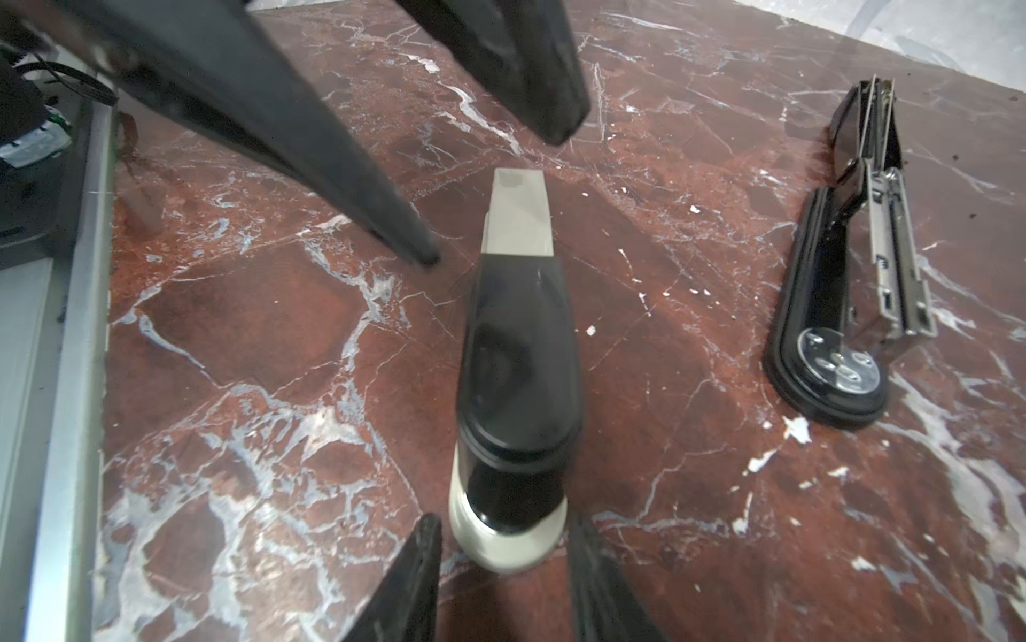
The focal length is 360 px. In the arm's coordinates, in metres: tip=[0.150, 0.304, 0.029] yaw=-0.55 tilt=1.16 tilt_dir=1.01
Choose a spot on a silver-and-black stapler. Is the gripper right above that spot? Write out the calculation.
Silver-and-black stapler: pixel (520, 360)
Where the gripper would land: (495, 530)
Offset right in the picture ≈ 0.005 m
Offset up in the picture ≈ 0.023 m
Picture right, in the arm's axes = (cos(yaw), sin(yaw)) = (cos(-0.55), sin(-0.55)) = (0.853, -0.523)
Picture up, in the arm's axes = (-sin(yaw), cos(yaw)) = (0.523, 0.853)
Move = offset right * picture right + offset up * picture up = 0.005 * (0.853, -0.523) + 0.023 * (0.523, 0.853) = (0.016, 0.017) m
New position = tip + move = (0.150, 0.304) + (0.016, 0.017) = (0.166, 0.321) m
Distance to move = sqrt(0.016^2 + 0.017^2) = 0.023 m
Lined up (within 0.02 m)? 0.023 >= 0.02, so no
